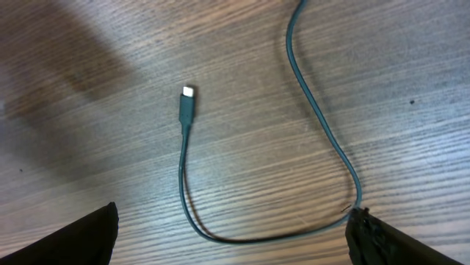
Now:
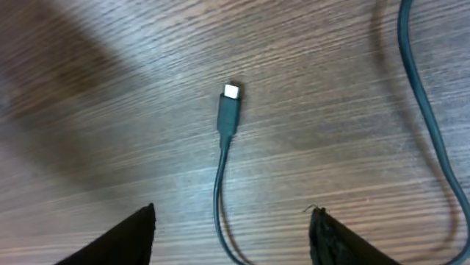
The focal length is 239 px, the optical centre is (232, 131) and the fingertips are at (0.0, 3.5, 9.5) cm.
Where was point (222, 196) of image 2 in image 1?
[185, 175]
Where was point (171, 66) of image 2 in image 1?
[144, 74]
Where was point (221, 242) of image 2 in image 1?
[187, 217]
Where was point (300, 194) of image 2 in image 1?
[244, 169]
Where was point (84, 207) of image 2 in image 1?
[67, 197]
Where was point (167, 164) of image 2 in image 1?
[141, 152]
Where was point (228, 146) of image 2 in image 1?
[188, 134]
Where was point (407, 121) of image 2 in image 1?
[306, 109]
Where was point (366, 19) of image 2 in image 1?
[271, 43]
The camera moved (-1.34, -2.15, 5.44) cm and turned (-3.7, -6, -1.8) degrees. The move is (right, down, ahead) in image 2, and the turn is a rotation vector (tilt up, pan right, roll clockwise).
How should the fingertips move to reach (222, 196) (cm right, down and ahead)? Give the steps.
Match in image 1: (185, 175)
Lens distortion: small
Without the rotation = (185, 175) rotated by (3.7, 6, 1.8) degrees = (210, 158)
Shift in y = 158 − 196 = -38 px
Pixels from centre = 158 − 131 = 27 px
Depth = (focal length × move down − pixels from centre × move ahead) ÷ shift = (239 × (-2.15) − 27 × 5.44) ÷ (-38) = (-513.85 − 146.88) ÷ (-38) = -660.73 ÷ (-38) = 17.4 cm
Right of the camera = (x − centre x) × depth ÷ focal length = (222 − 232) × 17.4 ÷ 239 = -0.7 cm
Down from the camera = (y − centre y) × depth ÷ focal length = (196 − 131) × 17.4 ÷ 239 = 4.7 cm
From the fingertips = (right, down, depth) − fingertips = (-0.7, 4.7, 17.4) − (0.0, 3.5, 9.5) = (-0.7, 1.2, 7.9) cm
Would closing now pinch that exact spot? no
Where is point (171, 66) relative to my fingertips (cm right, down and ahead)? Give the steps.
Match in image 1: (144, 74)
Lens distortion: small
Without the rotation = (144, 74) rotated by (3.7, 6, 1.8) degrees = (172, 57)
Shift in y = 57 − 66 = -9 px, too small to triangulate
Depth by eye ≈ 13.6 cm
Right of the camera = (x − centre x) × depth ÷ focal length = (171 − 232) × 13.6 ÷ 239 = -3.5 cm
Down from the camera = (y − centre y) × depth ÷ focal length = (66 − 131) × 13.6 ÷ 239 = -3.7 cm
From the fingertips = (right, down, depth) − fingertips = (-3.5, -3.7, 13.6) − (0.0, 3.5, 9.5) = (-3.5, -7.2, 4.1) cm
Would closing now pinch that exact spot? no
